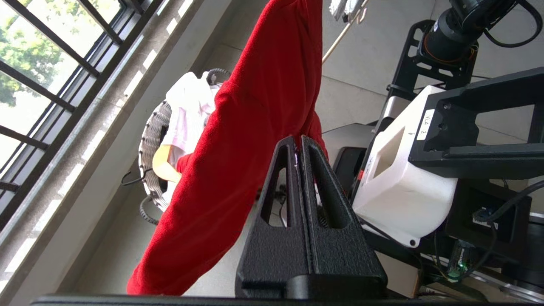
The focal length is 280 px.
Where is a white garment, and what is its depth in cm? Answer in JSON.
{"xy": [191, 94], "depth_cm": 76.0}
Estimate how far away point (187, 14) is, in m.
0.983
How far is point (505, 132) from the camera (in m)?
1.018
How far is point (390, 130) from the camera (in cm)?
45.8
